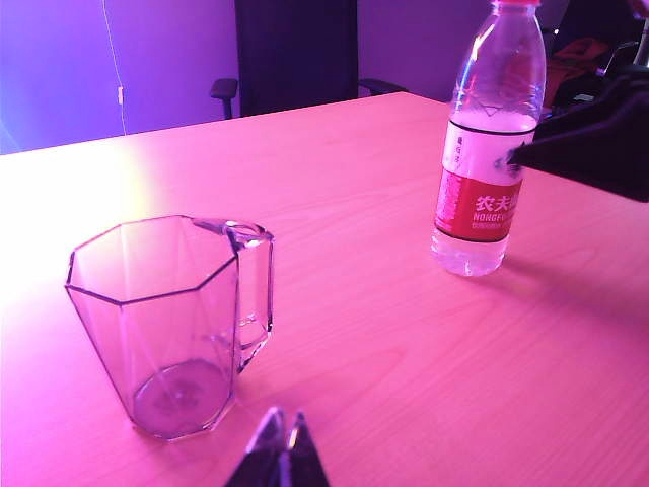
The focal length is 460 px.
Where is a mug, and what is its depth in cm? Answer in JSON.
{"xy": [167, 316], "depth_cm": 20.5}
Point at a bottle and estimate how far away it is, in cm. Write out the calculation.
Location: (487, 152)
Edge pixels: (447, 127), (525, 142)
Span in pixels = √((525 − 447)² + (142 − 127)²) = 79 px
Actual span ≈ 5.6 cm
Depth = focal length × actual span ÷ span in pixels = 460 × 5.6 ÷ 79 = 32.6 cm
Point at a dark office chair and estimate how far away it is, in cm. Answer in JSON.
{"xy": [295, 52], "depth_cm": 172.3}
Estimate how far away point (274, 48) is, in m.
1.707
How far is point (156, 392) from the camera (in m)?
0.229
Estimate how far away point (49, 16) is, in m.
1.501
